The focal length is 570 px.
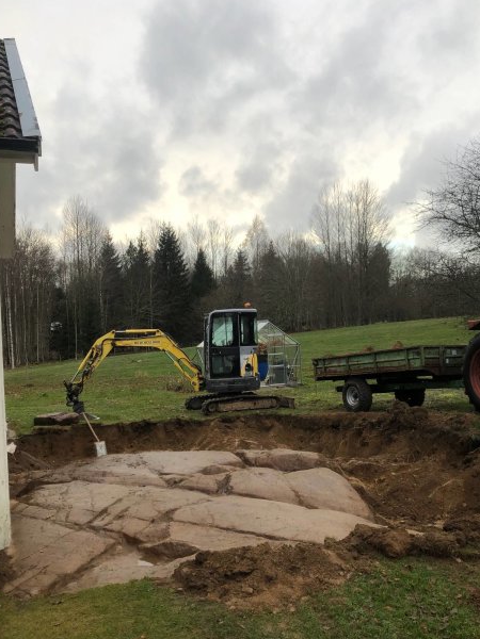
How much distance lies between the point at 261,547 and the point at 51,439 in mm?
8218

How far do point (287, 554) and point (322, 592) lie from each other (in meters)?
0.55

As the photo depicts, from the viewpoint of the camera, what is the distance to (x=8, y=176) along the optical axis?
7.72 metres

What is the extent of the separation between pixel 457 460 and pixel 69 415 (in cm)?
812

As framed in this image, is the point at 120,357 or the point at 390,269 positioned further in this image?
the point at 390,269

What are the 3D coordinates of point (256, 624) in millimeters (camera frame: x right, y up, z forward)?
(103, -1884, 3528)

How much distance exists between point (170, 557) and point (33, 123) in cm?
403

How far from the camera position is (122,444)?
1196 cm

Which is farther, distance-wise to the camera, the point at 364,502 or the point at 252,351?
the point at 252,351

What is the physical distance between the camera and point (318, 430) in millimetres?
11913

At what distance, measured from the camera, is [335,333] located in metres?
52.4

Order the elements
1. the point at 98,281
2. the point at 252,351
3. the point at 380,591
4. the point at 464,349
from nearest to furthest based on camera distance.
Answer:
the point at 380,591 → the point at 464,349 → the point at 252,351 → the point at 98,281

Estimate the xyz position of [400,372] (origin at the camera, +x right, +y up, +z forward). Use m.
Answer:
(3.34, -1.10, 11.77)

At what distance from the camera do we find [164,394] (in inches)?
761

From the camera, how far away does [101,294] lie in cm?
6053

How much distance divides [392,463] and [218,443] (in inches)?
134

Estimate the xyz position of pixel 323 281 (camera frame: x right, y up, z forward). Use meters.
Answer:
(9.73, 4.40, 65.85)

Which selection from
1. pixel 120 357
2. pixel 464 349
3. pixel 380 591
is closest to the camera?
pixel 380 591

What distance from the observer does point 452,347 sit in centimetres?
1151

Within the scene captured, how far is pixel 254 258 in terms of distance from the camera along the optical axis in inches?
2835

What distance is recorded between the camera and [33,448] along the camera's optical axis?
1128cm

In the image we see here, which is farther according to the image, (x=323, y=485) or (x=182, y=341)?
(x=182, y=341)

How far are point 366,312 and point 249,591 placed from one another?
64.1 meters
